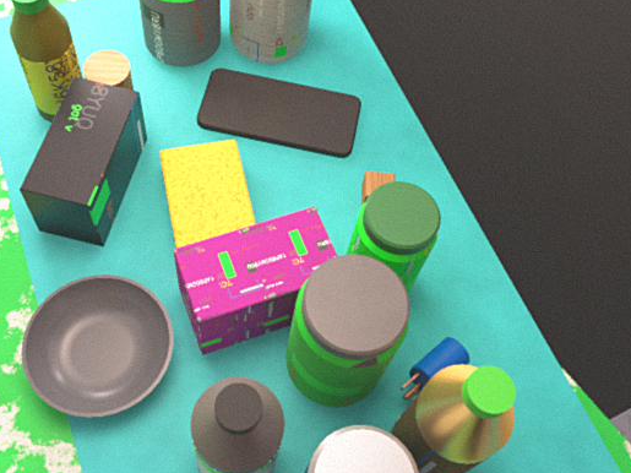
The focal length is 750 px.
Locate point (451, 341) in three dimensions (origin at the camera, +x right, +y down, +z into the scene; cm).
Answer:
(11.1, 8.6, 61.8)

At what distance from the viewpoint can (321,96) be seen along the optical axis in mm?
753

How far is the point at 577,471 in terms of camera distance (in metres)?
0.61

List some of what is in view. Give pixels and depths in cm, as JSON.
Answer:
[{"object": "bowl", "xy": [97, 346], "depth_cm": 61.5}, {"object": "jar", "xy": [397, 228], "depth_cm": 55.6}, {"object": "box", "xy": [86, 162], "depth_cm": 61.4}, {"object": "bottle", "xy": [457, 422], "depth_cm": 48.1}]

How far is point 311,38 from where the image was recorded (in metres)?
0.80

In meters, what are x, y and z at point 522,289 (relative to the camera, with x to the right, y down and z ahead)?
(0.355, 0.091, 1.298)

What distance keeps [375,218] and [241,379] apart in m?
0.15

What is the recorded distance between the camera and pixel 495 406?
45.8 cm

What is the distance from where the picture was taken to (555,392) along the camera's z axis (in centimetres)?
64.3

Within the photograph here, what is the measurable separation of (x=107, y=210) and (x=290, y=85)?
23.3cm

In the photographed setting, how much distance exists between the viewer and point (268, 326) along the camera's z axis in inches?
24.61

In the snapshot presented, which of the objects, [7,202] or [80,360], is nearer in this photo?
[80,360]

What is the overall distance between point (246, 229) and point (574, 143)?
1.939 feet

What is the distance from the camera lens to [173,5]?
0.68 m

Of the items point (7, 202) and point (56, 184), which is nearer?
point (56, 184)

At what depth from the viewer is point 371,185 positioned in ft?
2.25

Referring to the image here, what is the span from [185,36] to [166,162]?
0.444 feet
